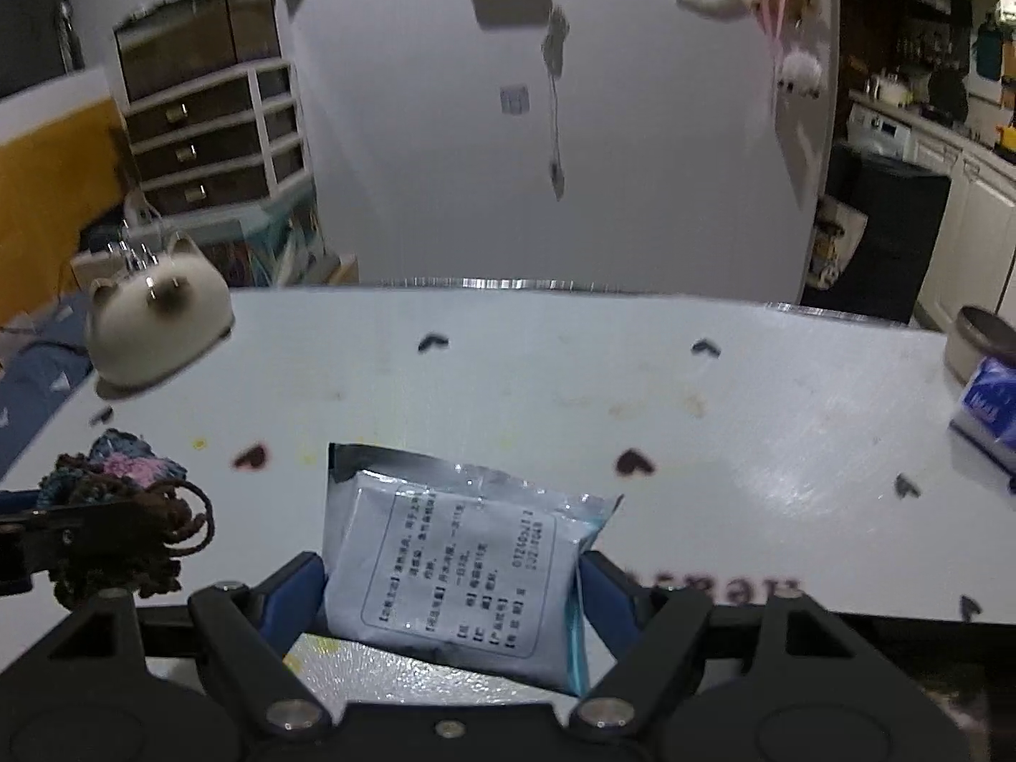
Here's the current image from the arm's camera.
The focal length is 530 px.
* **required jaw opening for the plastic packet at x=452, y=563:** 6.5 centimeters.
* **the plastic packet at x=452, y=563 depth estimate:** 12.5 centimeters.
